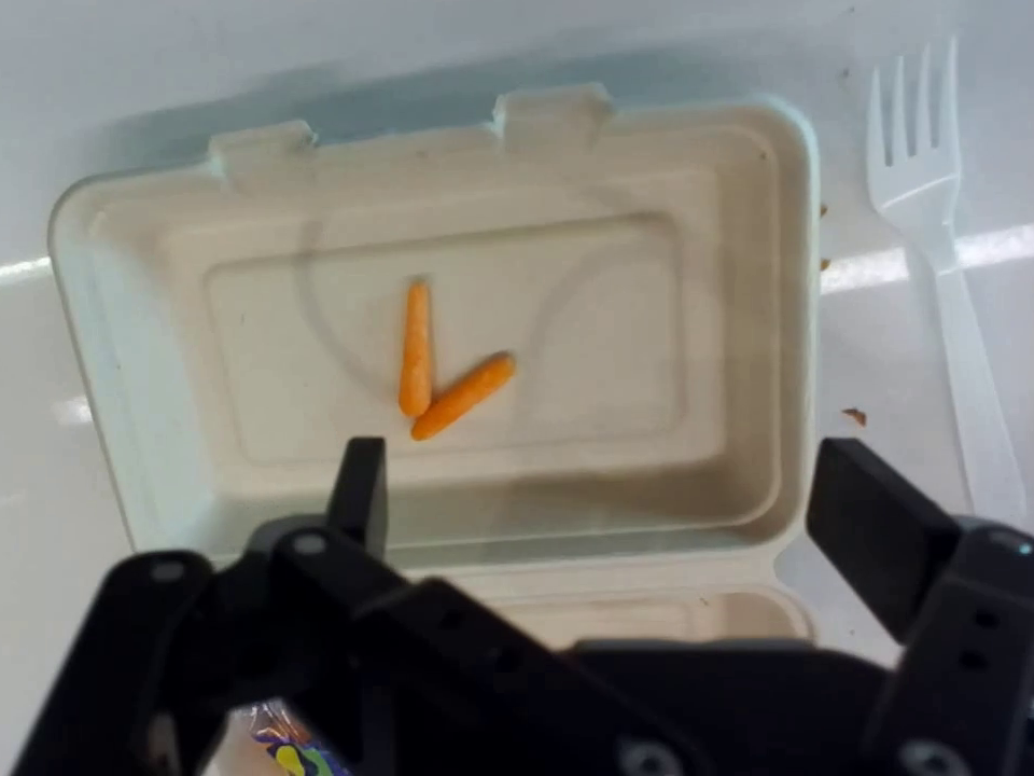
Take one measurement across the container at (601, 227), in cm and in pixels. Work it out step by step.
Actual span ≈ 22.5 cm
Opposite edges: (81, 362), (813, 362)
Span in the image = 813 - 81 = 732 px
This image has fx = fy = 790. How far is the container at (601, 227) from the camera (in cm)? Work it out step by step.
Distance from the camera = focal length × actual span / span in the image = 790 × 22.5 / 732 = 24.3 cm
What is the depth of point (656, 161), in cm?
24.3
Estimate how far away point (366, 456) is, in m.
0.14
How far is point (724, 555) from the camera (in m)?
0.26
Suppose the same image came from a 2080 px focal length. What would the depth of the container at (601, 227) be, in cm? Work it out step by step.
Distance from the camera = focal length × actual span / span in the image = 2080 × 22.5 / 732 = 63.9 cm
